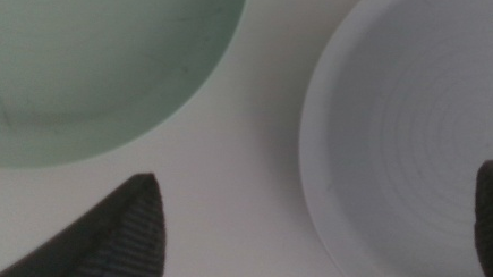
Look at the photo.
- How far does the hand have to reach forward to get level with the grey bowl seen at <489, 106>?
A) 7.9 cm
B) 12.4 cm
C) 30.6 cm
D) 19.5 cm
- B
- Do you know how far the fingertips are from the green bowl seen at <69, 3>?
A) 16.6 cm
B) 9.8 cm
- A
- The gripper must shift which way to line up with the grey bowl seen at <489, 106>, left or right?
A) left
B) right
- B
